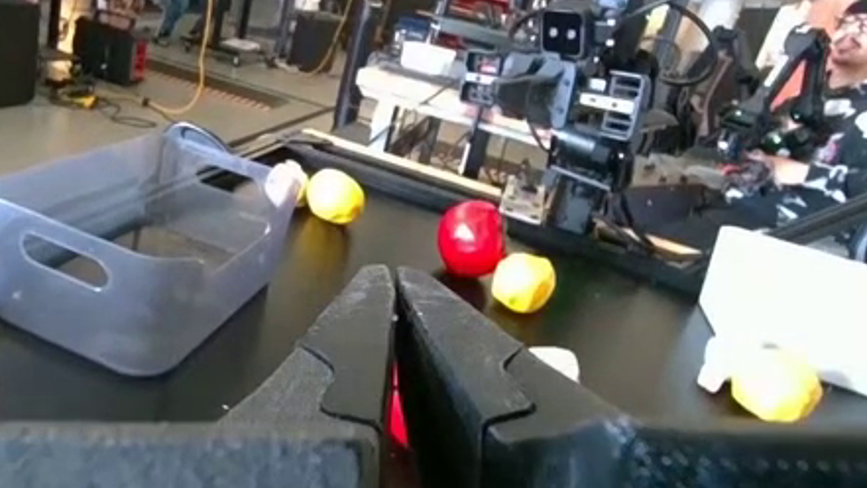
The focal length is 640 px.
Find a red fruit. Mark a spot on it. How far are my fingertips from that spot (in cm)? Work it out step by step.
Where the fingertips would meet: at (399, 300), depth ≈ 11.0 cm
Red fruit: at (468, 231), depth ≈ 56.3 cm
Forward = object depth − fingertip depth = 56.3 − 11.0 = 45.3 cm
Right of the fingertips ≈ 10.3 cm
Down from the fingertips ≈ 1.9 cm
Straight-line distance = √(forward² + right² + down²) = √(45.3² + 10.3² + 1.9²) = 46.5 cm
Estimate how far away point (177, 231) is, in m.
0.518
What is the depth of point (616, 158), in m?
0.671
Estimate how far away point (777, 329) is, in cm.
54.7
